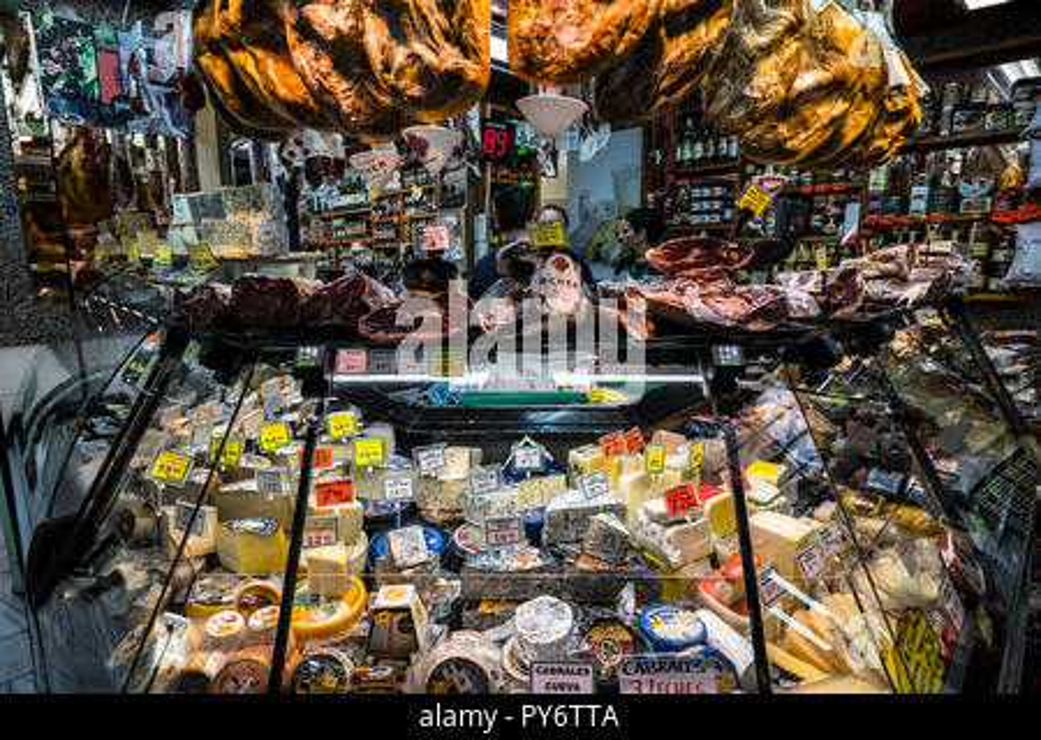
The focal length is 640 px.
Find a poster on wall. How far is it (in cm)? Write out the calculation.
Pixel: (109, 79)
Edge pixels: (35, 40), (190, 116)
Apparent size = √((190 - 35)² + (116 - 40)²) = 173 px
Actual size ≈ 61.0 cm
Depth = focal length × actual size / apparent size = 640 × 61.0 / 173 = 225.7 cm
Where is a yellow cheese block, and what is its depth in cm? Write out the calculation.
Pixel: (253, 546)
Edge pixels: (218, 542), (288, 553)
Apparent size = √((288 - 218)² + (553 - 542)²) = 71 px
Actual size ≈ 17.7 cm
Depth = focal length × actual size / apparent size = 640 × 17.7 / 71 = 159.5 cm
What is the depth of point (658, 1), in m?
1.057
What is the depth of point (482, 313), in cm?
132.4
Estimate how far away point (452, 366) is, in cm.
132.8
